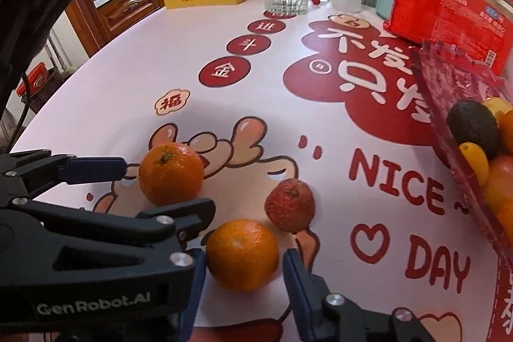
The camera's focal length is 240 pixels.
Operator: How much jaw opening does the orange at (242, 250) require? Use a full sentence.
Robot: Measured across, the orange at (242, 250) comes to 0.04 metres.
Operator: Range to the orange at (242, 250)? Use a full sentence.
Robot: The depth of the orange at (242, 250) is 0.11 metres.
